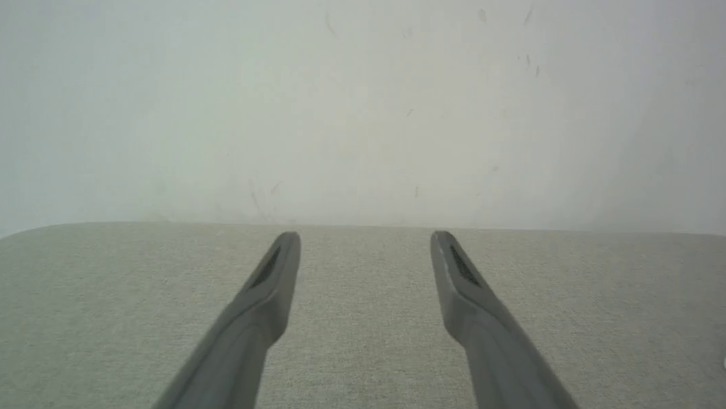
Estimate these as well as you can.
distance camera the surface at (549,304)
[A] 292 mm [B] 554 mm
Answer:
A
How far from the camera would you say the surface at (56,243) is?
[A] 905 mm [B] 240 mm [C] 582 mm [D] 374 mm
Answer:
D
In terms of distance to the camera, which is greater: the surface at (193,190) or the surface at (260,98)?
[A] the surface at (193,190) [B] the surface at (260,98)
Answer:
A
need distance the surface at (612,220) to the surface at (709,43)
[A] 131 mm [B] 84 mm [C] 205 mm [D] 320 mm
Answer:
D
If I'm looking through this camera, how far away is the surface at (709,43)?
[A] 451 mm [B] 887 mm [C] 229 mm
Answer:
A
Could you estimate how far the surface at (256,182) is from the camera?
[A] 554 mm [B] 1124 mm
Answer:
A
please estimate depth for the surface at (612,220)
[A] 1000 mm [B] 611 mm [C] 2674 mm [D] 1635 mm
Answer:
B
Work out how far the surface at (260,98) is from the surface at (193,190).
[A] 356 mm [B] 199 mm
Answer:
B
